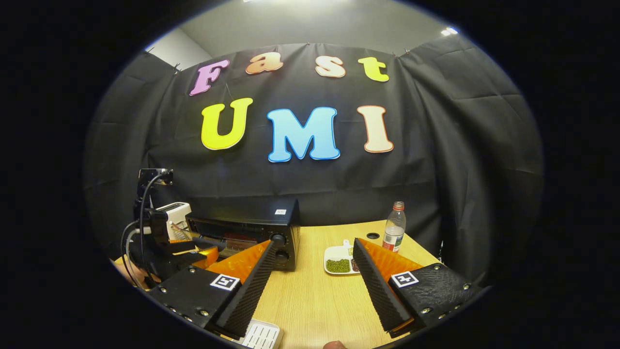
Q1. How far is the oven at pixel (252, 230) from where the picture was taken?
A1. 33.1 cm

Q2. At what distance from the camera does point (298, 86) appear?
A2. 65.4 cm

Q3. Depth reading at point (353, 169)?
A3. 66.8 cm

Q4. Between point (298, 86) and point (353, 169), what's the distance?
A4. 54.1 cm

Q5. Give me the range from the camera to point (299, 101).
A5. 65.8 cm

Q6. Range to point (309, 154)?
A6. 66.8 cm

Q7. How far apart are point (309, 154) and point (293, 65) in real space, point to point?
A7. 61.0 cm

